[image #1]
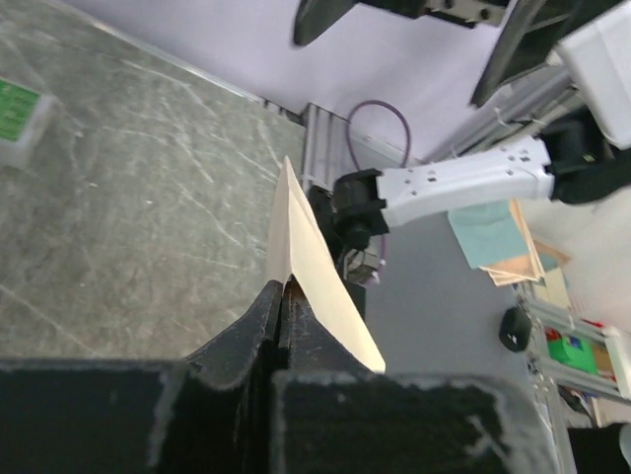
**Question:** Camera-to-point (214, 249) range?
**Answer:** Approx. 561 mm.

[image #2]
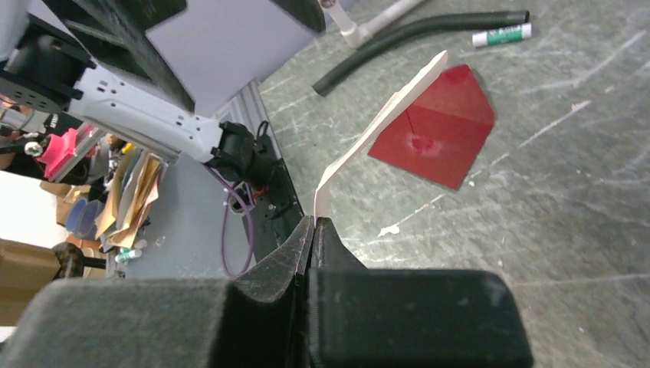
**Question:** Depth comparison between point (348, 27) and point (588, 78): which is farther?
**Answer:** Point (348, 27).

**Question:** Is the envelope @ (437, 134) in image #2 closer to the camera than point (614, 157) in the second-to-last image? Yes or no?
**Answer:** No.

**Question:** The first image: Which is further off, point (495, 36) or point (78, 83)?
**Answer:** Point (495, 36).

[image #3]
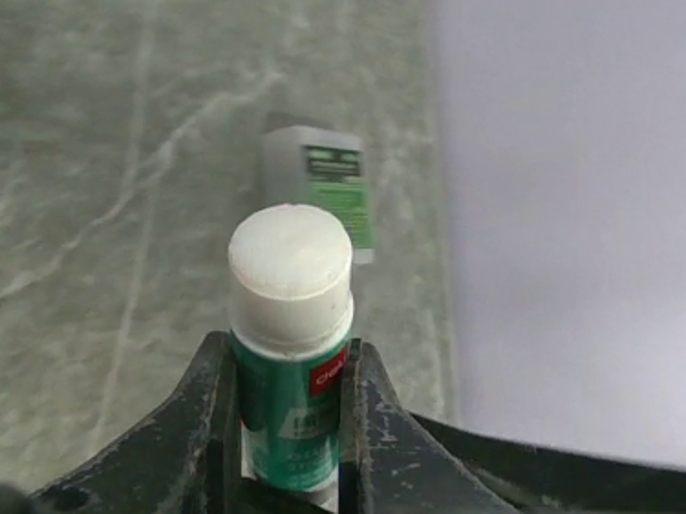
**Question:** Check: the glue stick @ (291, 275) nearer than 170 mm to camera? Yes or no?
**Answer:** Yes.

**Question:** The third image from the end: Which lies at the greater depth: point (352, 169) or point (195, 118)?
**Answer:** Point (352, 169).

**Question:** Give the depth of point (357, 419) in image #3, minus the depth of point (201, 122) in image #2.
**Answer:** -425 mm.

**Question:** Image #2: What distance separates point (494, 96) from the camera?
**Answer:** Approx. 491 mm.

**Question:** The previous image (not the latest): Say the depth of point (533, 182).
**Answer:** Approx. 420 mm.

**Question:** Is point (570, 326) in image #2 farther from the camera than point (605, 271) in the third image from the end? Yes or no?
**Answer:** No.

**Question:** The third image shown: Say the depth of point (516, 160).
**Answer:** Approx. 843 mm.

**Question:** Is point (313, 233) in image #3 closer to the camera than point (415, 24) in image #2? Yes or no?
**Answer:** Yes.

